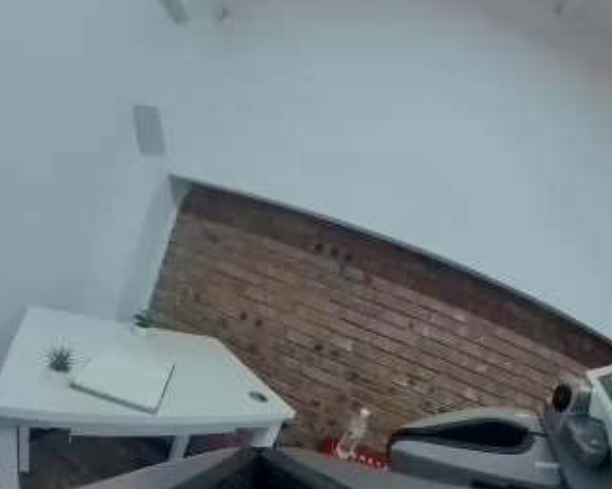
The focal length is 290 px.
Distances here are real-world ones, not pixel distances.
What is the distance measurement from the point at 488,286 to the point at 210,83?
158.6 cm

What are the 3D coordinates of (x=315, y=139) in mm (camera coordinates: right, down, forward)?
(44, -441, 1219)

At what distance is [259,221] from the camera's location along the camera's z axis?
134.4 centimetres

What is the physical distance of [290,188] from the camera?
47.08 inches

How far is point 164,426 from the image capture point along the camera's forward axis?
0.537m

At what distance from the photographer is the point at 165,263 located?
1359 millimetres

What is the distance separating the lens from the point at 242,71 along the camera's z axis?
52.12 inches

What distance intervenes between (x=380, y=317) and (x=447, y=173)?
0.651 metres

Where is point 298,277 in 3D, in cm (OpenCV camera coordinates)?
(-3.3, 14.3, 128.1)

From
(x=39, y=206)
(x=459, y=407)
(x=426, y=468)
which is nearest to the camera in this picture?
(x=426, y=468)

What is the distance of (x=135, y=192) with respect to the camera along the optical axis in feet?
4.003

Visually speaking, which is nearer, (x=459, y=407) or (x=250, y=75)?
(x=459, y=407)

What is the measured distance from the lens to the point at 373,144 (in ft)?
3.911

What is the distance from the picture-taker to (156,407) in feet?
1.774

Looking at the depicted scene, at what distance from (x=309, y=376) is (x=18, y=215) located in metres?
1.317

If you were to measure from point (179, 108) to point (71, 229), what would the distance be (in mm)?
740

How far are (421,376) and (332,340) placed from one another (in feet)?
1.391

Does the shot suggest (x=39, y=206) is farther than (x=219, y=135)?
No

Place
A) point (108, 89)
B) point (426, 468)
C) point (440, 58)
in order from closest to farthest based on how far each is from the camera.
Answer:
point (426, 468), point (108, 89), point (440, 58)

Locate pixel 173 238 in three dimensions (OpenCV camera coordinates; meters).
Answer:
(-0.661, -0.046, 1.379)

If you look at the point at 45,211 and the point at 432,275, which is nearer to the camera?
the point at 45,211

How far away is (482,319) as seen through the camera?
1.173m

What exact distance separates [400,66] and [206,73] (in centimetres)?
90.2
